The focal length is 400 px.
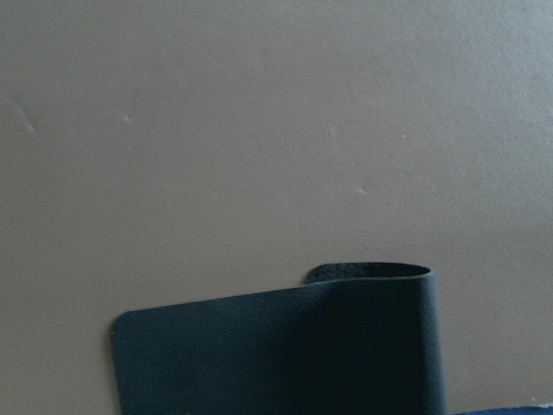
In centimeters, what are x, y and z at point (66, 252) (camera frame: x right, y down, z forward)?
(-9.7, 2.1, 18.3)

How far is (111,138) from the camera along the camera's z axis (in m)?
0.18

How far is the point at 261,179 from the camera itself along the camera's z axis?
0.18 meters

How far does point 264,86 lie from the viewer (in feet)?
0.59

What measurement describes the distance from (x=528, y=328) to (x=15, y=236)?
237 millimetres

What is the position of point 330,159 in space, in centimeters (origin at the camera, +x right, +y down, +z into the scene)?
(2.4, -2.1, 18.0)

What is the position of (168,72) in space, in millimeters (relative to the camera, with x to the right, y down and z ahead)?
(-49, -61, 181)

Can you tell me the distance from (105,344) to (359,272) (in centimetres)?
12.1

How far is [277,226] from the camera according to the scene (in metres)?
0.18

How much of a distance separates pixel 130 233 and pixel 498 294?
0.17 metres

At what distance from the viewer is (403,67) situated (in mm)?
179

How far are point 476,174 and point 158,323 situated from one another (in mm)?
158

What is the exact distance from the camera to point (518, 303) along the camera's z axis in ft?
0.59

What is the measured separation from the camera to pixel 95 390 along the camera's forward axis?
18.3 cm

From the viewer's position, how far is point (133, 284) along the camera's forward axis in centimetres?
18.3

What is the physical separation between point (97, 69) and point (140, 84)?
21 millimetres

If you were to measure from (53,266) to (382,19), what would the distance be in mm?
187

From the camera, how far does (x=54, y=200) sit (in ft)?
0.60
